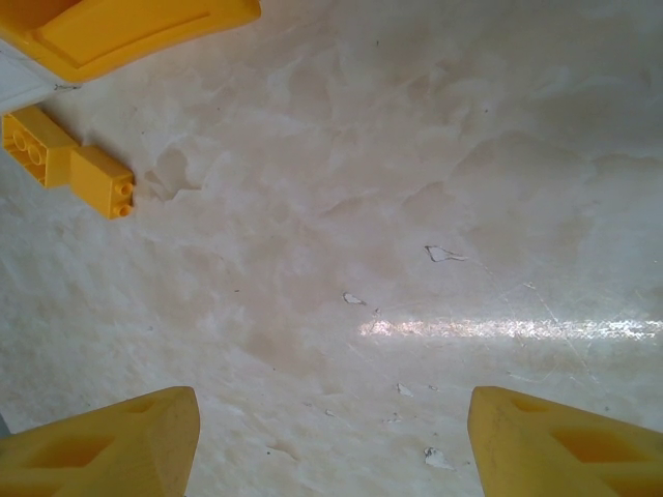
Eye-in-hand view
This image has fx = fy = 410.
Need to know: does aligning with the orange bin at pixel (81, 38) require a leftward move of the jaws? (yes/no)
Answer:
yes
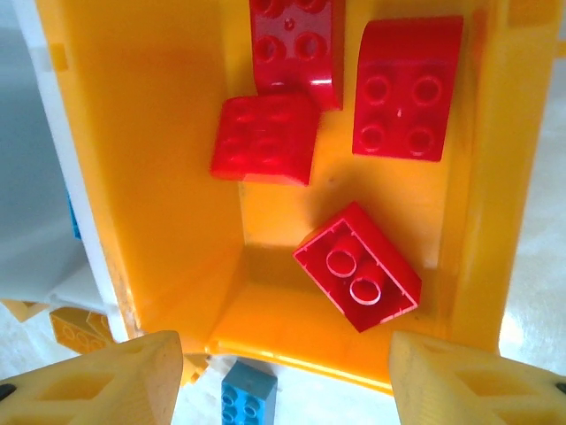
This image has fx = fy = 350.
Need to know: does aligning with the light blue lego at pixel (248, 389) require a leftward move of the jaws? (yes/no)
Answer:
yes
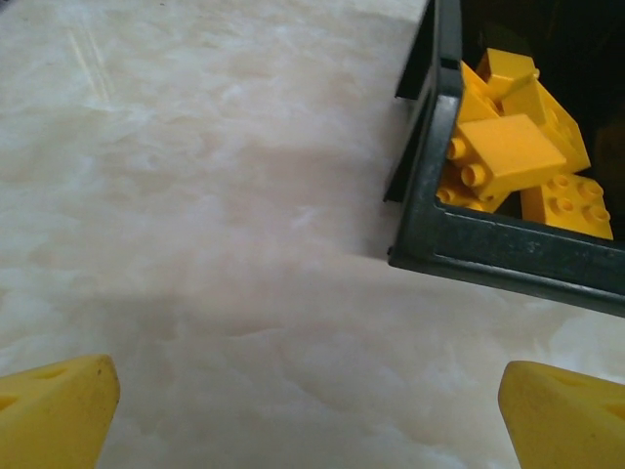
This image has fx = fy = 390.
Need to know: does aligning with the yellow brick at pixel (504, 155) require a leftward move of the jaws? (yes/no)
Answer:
no
